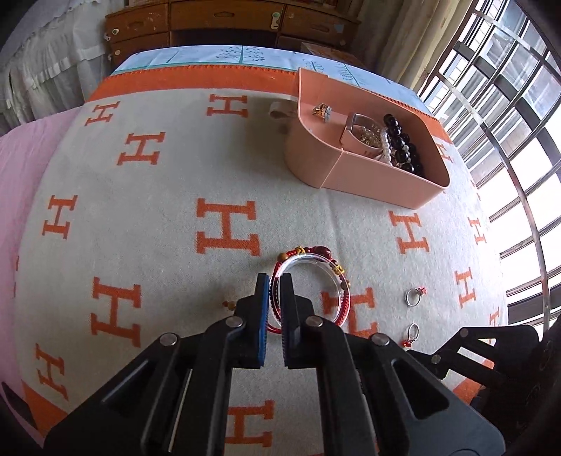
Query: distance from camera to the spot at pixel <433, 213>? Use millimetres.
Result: 209
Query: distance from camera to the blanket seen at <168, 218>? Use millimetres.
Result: 153
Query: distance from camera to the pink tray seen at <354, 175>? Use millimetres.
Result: 169
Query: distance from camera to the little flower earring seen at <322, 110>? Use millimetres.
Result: 226
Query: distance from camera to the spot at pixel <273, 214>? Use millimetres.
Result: 170
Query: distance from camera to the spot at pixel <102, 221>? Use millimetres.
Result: 139
